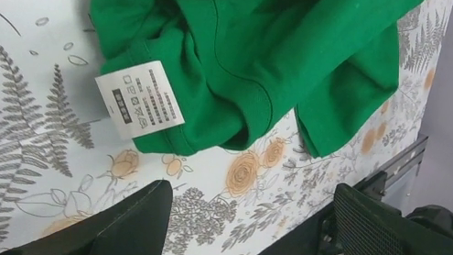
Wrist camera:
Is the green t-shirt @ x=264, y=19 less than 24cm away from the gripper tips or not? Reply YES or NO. YES.
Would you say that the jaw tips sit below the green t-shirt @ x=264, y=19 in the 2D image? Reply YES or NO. YES.
